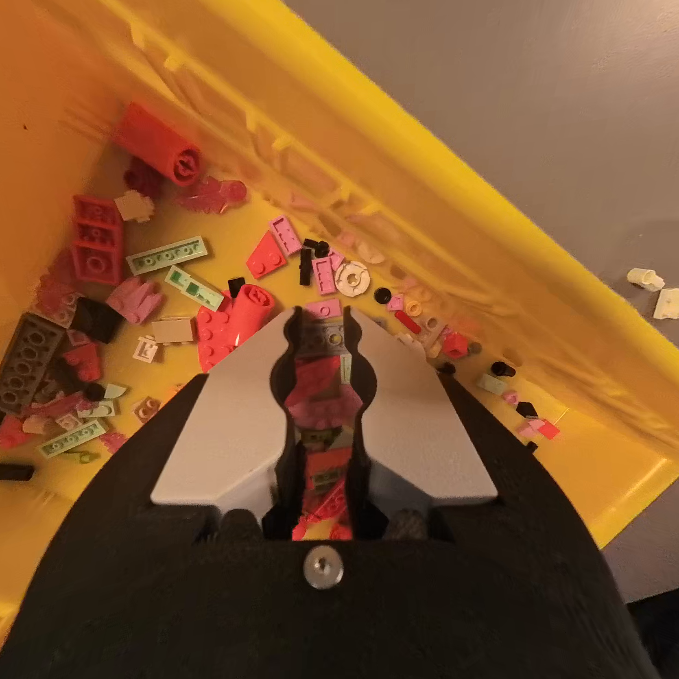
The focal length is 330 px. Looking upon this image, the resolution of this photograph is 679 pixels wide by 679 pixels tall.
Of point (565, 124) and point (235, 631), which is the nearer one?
point (235, 631)

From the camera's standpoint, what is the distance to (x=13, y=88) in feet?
0.273

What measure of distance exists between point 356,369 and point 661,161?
0.595 feet

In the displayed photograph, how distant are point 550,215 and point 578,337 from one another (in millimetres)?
107

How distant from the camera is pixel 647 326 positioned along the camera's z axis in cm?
6.7

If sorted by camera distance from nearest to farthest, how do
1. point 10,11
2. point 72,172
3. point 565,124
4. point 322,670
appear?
point 322,670 → point 10,11 → point 72,172 → point 565,124

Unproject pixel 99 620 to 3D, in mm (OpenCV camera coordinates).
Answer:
(-33, 38, 43)

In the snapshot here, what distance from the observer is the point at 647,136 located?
0.515ft

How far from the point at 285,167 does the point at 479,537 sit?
92 mm

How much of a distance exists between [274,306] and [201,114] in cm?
8.0

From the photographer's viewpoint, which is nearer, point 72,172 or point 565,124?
point 72,172

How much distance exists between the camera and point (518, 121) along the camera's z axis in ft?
0.480

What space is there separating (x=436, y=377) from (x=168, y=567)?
7.6 centimetres

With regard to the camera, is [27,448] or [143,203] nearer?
[143,203]

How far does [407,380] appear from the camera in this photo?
9.3 centimetres

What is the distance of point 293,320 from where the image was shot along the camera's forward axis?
0.406 feet

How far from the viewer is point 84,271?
13.2 cm

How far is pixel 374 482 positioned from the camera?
7.1 cm

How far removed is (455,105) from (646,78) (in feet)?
0.284

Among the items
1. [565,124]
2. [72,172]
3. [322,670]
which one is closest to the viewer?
[322,670]

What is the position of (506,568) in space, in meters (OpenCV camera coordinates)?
(0.027, 0.037, 0.054)

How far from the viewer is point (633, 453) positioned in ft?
0.535

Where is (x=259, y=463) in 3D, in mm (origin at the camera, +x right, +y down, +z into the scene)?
(-17, 26, 68)
